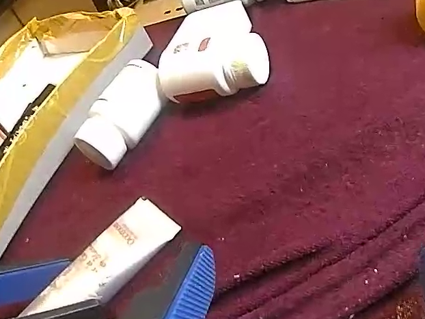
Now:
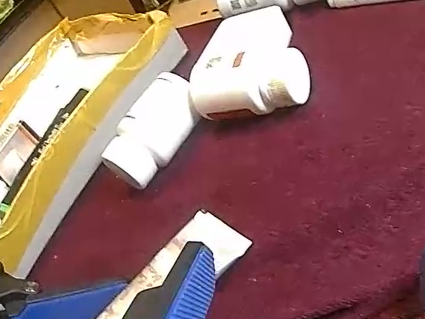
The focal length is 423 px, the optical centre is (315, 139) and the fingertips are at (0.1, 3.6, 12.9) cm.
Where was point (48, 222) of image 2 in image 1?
[20, 206]
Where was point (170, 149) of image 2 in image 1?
[139, 131]
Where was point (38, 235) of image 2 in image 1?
[11, 218]
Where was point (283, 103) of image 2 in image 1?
[245, 83]
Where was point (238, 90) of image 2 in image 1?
[204, 71]
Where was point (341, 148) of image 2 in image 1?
[300, 121]
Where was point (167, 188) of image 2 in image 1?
[135, 168]
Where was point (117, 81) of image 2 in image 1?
[87, 71]
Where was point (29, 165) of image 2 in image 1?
out of view
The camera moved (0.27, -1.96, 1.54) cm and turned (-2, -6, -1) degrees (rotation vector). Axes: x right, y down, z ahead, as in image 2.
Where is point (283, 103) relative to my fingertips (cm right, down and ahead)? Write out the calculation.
In image 1: (245, 83)
Lens distortion: small
Without the rotation = (245, 83) rotated by (2, 6, 1) degrees = (291, 68)
Parallax in y = 68 - 103 = -35 px
Pixels from centre = 68 - 139 = -71 px
Depth = (focal length * move down - pixels from centre * move ahead) / parallax = (423 * (-1.96) - (-71) * 1.54) / (-35) = (-829.08 - (-109.34)) / (-35) = -719.74 / (-35) = 20.6 cm
Right of the camera = (x - centre x) * depth / focal length = (283 - 315) * 20.6 / 423 = -1.6 cm
Down from the camera = (y - centre y) * depth / focal length = (103 - 139) * 20.6 / 423 = -1.8 cm
Offset = (right, down, depth) - fingertips = (-1.6, -1.8, 20.6) - (0.1, 3.6, 12.9) = (-1.7, -5.4, 7.7) cm
Between the fingers? no
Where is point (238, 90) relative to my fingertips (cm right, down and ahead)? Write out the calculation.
In image 1: (204, 71)
Lens distortion: small
Without the rotation = (204, 71) rotated by (2, 6, 1) degrees = (251, 56)
Parallax in y = 56 - 90 = -34 px
Pixels from centre = 56 - 139 = -83 px
Depth = (focal length * move down - pixels from centre * move ahead) / parallax = (423 * (-1.96) - (-83) * 1.54) / (-34) = (-829.08 - (-127.82)) / (-34) = -701.26 / (-34) = 20.6 cm
Right of the camera = (x - centre x) * depth / focal length = (238 - 315) * 20.6 / 423 = -3.7 cm
Down from the camera = (y - centre y) * depth / focal length = (90 - 139) * 20.6 / 423 = -2.4 cm
Offset = (right, down, depth) - fingertips = (-3.7, -2.4, 20.6) - (0.1, 3.6, 12.9) = (-3.8, -6.0, 7.7) cm
Between the fingers? no
